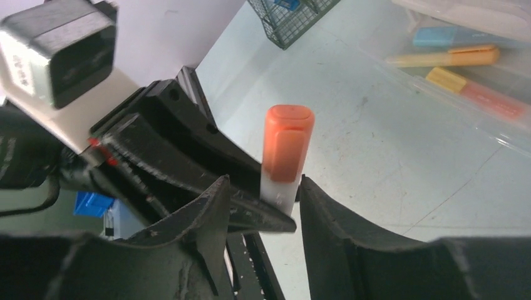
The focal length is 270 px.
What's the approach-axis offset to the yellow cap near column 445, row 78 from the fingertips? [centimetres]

That'd be 17.3 cm.

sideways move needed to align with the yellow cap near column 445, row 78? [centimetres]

That's 20.4 cm to the right.

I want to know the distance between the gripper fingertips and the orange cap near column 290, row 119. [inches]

1.6 in, roughly.

